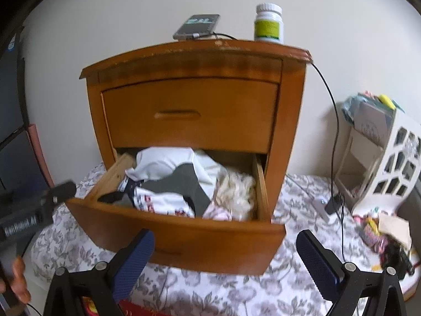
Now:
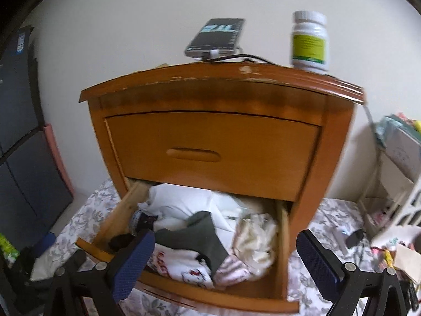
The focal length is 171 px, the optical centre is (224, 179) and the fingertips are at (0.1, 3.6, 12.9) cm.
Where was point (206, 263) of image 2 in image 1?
[190, 206]
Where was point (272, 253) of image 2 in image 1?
[252, 202]
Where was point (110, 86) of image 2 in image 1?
[112, 61]
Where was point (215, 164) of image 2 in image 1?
[195, 122]
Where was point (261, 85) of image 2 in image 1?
[230, 53]
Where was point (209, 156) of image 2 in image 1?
[191, 115]
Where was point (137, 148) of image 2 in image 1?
[128, 116]
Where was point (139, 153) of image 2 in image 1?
[129, 120]
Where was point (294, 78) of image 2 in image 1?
[254, 46]
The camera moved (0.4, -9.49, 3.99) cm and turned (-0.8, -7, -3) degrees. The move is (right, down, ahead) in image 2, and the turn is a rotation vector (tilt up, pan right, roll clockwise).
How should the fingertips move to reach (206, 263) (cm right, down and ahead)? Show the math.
Same point in image 1: (190, 206)
Lens distortion: too large to triangulate
Estimated depth ≈ 24.9 cm
Right of the camera ≈ -2.9 cm
Down from the camera ≈ 13.3 cm
Offset = (right, down, depth) - fingertips = (-2.9, 13.3, 24.9) - (0.1, 3.6, 12.9) = (-3.0, 9.7, 12.0) cm
Between the fingers? no
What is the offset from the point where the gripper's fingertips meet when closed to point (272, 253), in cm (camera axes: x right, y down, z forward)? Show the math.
Same point in image 1: (252, 202)
Lens distortion: too large to triangulate
Estimated depth ≈ 28.9 cm
Right of the camera ≈ 9.0 cm
Down from the camera ≈ 13.8 cm
Offset = (right, down, depth) - fingertips = (9.0, 13.8, 28.9) - (0.1, 3.6, 12.9) = (8.9, 10.2, 16.0) cm
Between the fingers? no
